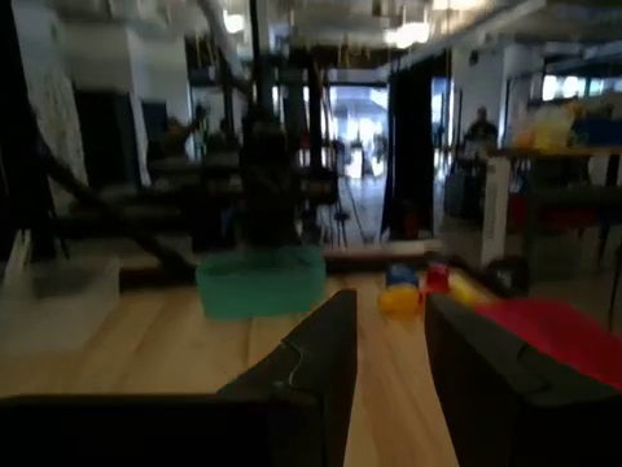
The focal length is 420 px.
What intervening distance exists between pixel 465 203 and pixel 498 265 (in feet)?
13.180

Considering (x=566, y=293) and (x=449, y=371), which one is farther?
(x=566, y=293)

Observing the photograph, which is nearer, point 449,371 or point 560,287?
point 449,371

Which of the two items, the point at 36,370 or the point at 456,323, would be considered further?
the point at 36,370

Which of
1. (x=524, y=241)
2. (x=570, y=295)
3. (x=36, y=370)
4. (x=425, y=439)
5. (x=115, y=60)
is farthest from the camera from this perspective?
(x=115, y=60)

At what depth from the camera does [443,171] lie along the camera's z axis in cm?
478.3

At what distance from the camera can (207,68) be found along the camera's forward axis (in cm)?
539.0

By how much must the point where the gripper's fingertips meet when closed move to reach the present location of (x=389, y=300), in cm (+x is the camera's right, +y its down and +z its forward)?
(9.2, 7.7, 49.0)

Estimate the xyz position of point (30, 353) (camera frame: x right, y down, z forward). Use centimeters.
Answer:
(-33.2, 14.3, 53.3)

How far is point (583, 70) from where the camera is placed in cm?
458.3

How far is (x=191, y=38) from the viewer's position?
5.330 metres

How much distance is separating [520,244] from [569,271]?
45.6 cm

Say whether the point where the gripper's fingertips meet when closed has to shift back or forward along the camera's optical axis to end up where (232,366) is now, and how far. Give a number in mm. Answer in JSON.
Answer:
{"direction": "forward", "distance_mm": 377}

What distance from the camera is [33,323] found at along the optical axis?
522 millimetres

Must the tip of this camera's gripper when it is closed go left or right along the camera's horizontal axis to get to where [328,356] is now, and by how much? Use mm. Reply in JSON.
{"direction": "left", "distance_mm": 19}

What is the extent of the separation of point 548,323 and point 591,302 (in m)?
2.587

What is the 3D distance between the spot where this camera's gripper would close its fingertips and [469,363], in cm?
3.6

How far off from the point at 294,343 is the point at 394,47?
18.810 ft

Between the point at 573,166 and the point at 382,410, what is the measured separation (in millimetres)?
3286

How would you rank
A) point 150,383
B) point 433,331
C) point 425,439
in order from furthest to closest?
point 150,383
point 425,439
point 433,331

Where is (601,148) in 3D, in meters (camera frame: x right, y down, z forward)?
(2.015, -0.589, 2.705)

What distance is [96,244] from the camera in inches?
42.54

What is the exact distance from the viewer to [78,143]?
475.4 cm

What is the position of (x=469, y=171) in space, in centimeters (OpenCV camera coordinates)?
(171.4, -66.3, 438.2)

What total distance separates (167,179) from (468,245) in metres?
3.138

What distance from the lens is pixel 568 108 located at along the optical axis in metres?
2.762

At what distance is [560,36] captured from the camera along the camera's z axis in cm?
462.8
